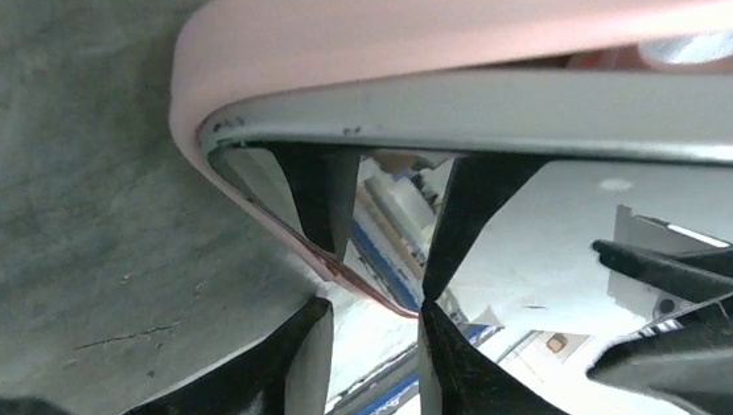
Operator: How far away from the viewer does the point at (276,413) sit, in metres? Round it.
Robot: 0.08 metres.
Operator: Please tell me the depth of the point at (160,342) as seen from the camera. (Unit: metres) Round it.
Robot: The camera is 0.11 metres from the point at (160,342).
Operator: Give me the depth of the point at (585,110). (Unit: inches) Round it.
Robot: Close to 2 inches.
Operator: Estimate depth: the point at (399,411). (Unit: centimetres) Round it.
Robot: The depth is 39 centimetres.
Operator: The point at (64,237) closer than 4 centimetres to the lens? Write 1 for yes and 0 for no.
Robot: 0
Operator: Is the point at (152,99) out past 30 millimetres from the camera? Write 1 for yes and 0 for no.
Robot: 1
